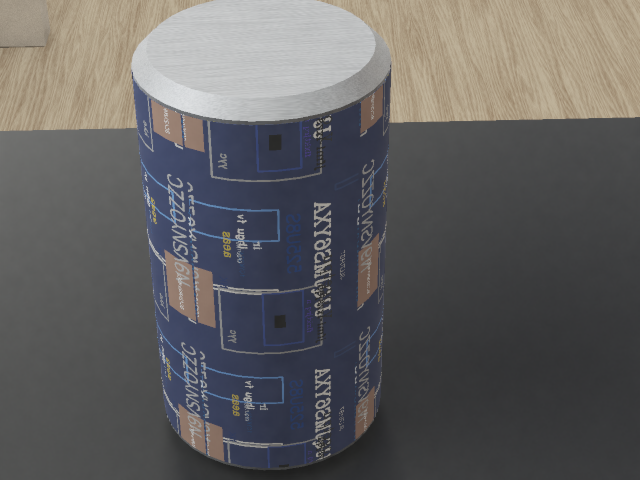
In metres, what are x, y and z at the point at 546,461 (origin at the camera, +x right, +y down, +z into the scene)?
(0.066, 0.065, 0.371)

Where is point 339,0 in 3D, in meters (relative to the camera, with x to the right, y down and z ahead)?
(0.032, -0.397, 2.112)

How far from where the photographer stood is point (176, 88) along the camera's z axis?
0.999 feet

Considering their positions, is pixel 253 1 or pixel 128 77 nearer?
pixel 253 1

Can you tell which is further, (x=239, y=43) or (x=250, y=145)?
(x=239, y=43)

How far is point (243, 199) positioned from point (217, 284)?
2.8cm

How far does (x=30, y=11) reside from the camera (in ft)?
6.35

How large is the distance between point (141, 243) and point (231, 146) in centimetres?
16.8

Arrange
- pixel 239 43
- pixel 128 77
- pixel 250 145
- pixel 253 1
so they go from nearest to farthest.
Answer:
pixel 250 145 < pixel 239 43 < pixel 253 1 < pixel 128 77

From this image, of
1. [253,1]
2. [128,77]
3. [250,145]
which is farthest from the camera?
[128,77]

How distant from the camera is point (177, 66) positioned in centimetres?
31.2

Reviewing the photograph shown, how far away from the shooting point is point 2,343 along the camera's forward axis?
1.366 feet

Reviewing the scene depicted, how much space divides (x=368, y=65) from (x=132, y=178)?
20.5 centimetres

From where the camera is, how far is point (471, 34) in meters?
2.01

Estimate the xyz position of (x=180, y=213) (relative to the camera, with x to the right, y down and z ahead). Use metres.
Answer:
(-0.035, -0.007, 0.321)

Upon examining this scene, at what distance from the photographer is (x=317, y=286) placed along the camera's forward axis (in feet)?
1.08

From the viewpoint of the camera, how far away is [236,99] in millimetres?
299

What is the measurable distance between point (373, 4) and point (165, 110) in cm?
183.2

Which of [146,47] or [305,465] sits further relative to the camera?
[305,465]

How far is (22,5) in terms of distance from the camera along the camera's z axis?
1930 millimetres

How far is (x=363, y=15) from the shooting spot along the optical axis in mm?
2064

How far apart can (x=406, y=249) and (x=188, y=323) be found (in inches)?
5.35

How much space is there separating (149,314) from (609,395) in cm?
15.3
